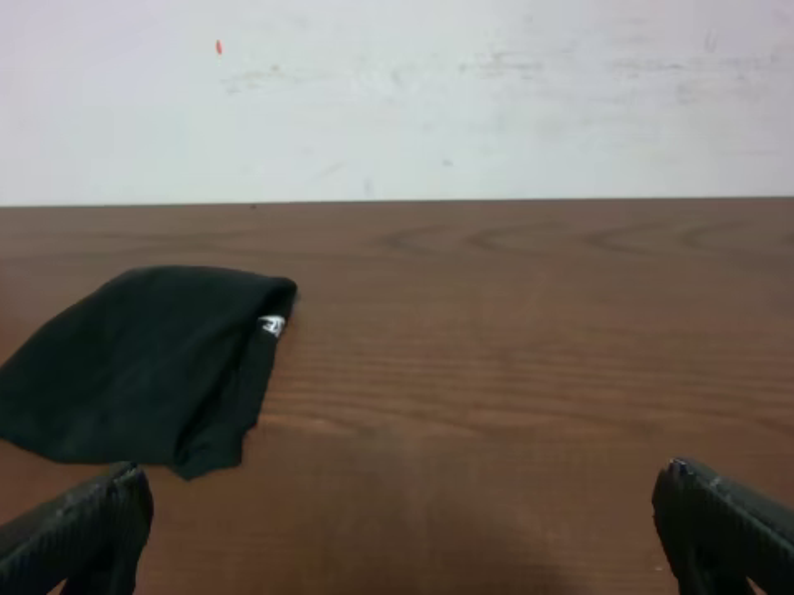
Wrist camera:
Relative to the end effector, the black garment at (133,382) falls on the left.
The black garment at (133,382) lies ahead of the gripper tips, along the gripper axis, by 193 millimeters.
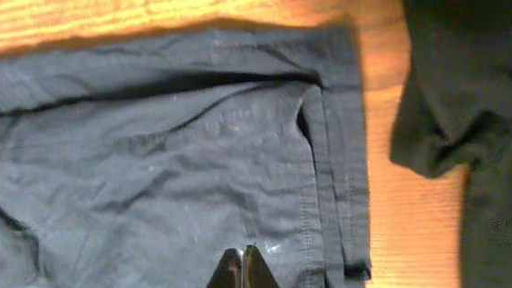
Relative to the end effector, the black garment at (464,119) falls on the right.
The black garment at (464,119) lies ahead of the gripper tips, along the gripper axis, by 88 millimeters.
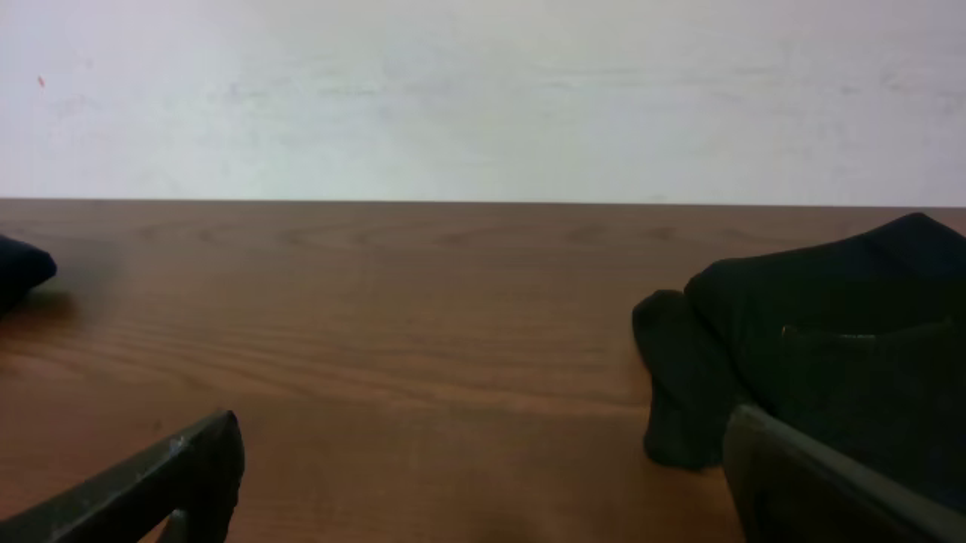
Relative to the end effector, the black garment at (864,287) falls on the right.
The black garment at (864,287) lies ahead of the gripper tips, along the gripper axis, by 219 millimeters.
